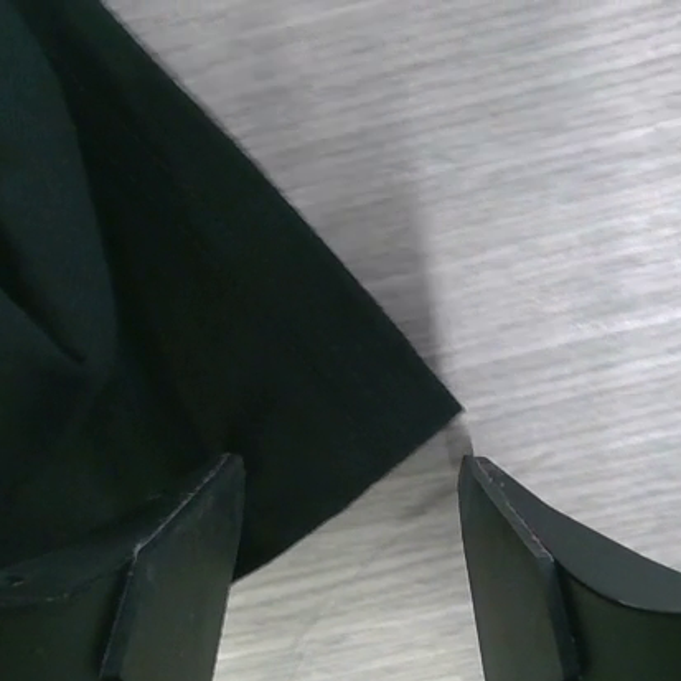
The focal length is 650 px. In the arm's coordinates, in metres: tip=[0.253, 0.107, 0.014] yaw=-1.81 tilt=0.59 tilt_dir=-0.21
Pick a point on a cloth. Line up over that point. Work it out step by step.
Cloth: pixel (83, 305)
Going straight down, the gripper lands at: (346, 469)
Offset right in the picture ≈ -0.055 m
Offset up in the picture ≈ 0.039 m
Picture right, in the arm's axes = (cos(yaw), sin(yaw)) = (cos(-1.81), sin(-1.81)) = (-0.237, -0.972)
Picture up, in the arm's axes = (-sin(yaw), cos(yaw)) = (0.972, -0.237)
Move = offset right × picture right + offset up × picture up = -0.055 × (-0.237, -0.972) + 0.039 × (0.972, -0.237) = (0.051, 0.044) m
Goal = tip + move = (0.253, 0.107) + (0.051, 0.044) = (0.304, 0.151) m
Distance to move = √(0.051² + 0.044²) = 0.067 m
Lined up before moving (within 0.02 m)? 0.067 ≥ 0.02, so no
